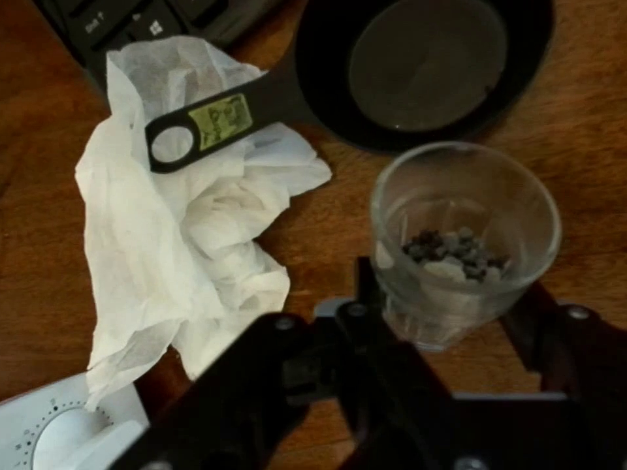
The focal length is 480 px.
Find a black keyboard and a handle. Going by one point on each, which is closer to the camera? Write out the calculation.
Black keyboard: at (97, 25), depth ≈ 21.8 cm
Handle: at (233, 113), depth ≈ 18.7 cm
Compare the depths: 18.7 < 21.8
Closer: handle
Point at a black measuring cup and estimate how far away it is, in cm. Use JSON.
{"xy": [401, 72], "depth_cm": 20.4}
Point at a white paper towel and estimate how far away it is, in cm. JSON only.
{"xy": [184, 275], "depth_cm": 19.5}
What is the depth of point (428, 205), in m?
0.15
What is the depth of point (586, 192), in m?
0.20
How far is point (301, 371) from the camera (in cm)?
11.5
